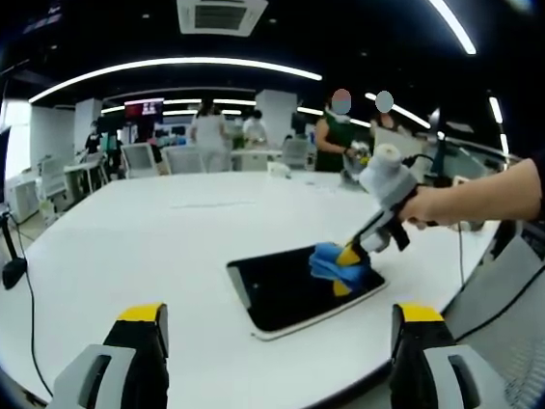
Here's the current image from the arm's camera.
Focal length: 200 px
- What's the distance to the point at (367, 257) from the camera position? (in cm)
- 29.0 cm
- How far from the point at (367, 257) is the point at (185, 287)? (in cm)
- 27.5 cm
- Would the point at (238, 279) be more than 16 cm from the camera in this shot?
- Yes
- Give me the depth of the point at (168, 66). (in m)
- 3.182 m
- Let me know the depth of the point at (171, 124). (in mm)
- 4544 mm
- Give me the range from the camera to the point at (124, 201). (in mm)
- 611 mm
